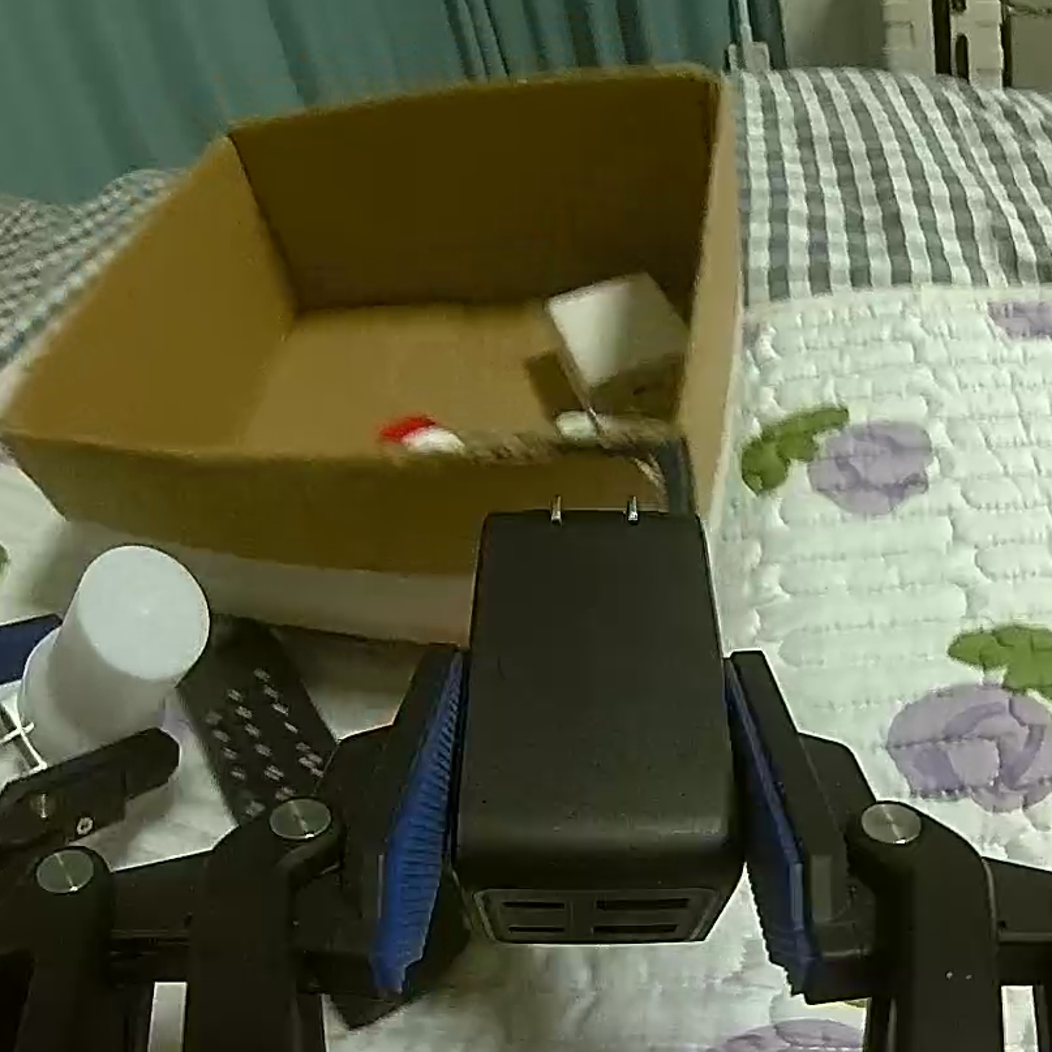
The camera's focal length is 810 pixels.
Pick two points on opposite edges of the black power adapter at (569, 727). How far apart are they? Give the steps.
Actual span ≈ 3.5 cm
Edges: (463, 727), (728, 727)
Span in pixels = 728 − 463 = 265 px
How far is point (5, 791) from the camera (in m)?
0.137
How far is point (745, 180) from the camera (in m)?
0.392
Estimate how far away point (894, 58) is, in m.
1.466
